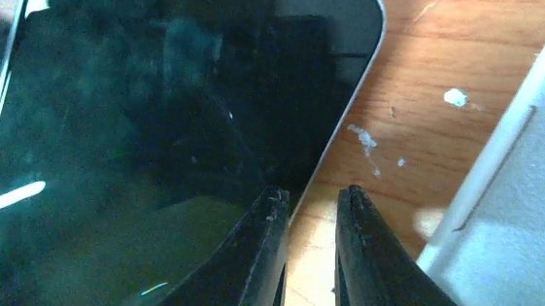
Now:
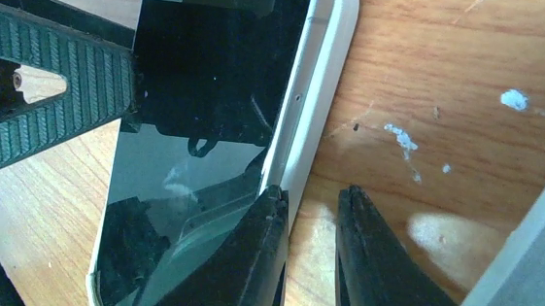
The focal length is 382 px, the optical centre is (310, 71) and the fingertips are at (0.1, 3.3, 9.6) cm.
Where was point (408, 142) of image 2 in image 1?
[368, 140]
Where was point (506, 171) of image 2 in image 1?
[451, 161]
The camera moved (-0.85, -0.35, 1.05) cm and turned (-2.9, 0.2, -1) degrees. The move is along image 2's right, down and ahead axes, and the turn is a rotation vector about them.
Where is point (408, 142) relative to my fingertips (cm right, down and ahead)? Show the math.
Match in image 1: (368, 140)
Lens distortion: small
Corrected for the turn = (368, 140) rotated by (2.9, -0.2, 1) degrees = (365, 121)
Parallax in x = 365 - 408 = -43 px
Pixels from centre = 365 - 310 = 55 px
Depth = (focal length × move right - pixels from centre × move ahead) / parallax = (382 × (-0.85) - 55 × 1.05) / (-43) = (-324.7 - 57.75) / (-43) = -382.45 / (-43) = 8.9 cm
Right of the camera = (x - centre x) × depth / focal length = (408 - 310) × 8.9 / 382 = 2.3 cm
Down from the camera = (y - centre y) × depth / focal length = (142 - 71) × 8.9 / 382 = 1.7 cm
Offset = (right, down, depth) - fingertips = (2.3, 1.7, 8.9) - (0.1, 3.3, 9.6) = (2.2, -1.6, -0.7) cm
Would closing now pinch that exact spot? maybe
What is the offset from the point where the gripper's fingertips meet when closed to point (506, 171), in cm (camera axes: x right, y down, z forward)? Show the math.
Match in image 1: (451, 161)
Lens distortion: small
Corrected for the turn = (451, 161) rotated by (2.9, -0.2, 1) degrees = (447, 143)
Parallax in x = 447 - 506 = -59 px
Pixels from centre = 447 - 310 = 137 px
Depth = (focal length × move right - pixels from centre × move ahead) / parallax = (382 × (-0.85) - 137 × 1.05) / (-59) = (-324.7 - 143.85) / (-59) = -468.55 / (-59) = 7.9 cm
Right of the camera = (x - centre x) × depth / focal length = (506 - 310) × 7.9 / 382 = 4.1 cm
Down from the camera = (y - centre y) × depth / focal length = (171 - 71) × 7.9 / 382 = 2.1 cm
Offset = (right, down, depth) - fingertips = (4.1, 2.1, 7.9) - (0.1, 3.3, 9.6) = (4.0, -1.2, -1.7) cm
Would closing now pinch that exact spot? maybe
